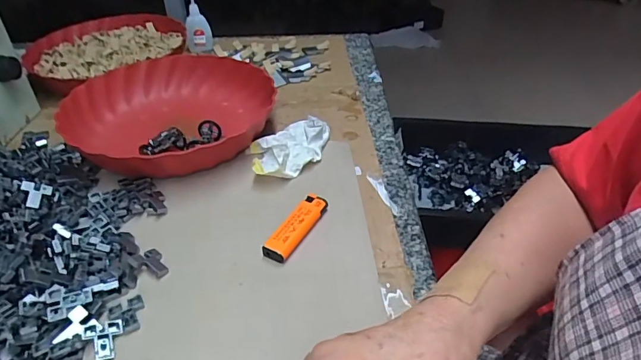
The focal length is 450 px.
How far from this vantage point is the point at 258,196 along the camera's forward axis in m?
0.460

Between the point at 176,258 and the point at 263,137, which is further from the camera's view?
the point at 263,137

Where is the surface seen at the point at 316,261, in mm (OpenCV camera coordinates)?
(-3, 70, 384)

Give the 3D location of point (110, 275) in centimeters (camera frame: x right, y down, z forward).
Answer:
(-17.3, 7.9, 36.7)

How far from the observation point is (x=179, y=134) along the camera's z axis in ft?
1.681

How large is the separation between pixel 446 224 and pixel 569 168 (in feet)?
1.214

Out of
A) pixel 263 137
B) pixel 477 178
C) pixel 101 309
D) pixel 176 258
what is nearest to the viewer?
pixel 101 309

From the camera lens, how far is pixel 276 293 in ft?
1.202

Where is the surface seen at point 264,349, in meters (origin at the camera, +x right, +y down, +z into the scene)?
(-0.041, 0.124, 0.326)

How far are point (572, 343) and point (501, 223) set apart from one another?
113mm

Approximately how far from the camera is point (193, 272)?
1.270 feet

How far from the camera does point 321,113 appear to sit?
1.914ft

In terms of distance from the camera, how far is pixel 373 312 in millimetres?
349

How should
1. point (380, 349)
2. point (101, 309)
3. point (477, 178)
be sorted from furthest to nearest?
1. point (477, 178)
2. point (101, 309)
3. point (380, 349)

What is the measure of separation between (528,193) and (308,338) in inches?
8.11

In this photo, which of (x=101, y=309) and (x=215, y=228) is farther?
(x=215, y=228)

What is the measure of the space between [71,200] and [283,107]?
0.918ft

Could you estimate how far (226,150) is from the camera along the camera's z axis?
0.468 metres

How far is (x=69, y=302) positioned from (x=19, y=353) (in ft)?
0.146

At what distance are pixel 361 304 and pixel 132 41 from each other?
0.631 metres

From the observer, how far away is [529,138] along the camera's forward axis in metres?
0.888

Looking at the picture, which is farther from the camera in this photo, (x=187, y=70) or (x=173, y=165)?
(x=187, y=70)

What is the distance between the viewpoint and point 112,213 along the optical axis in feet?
1.399
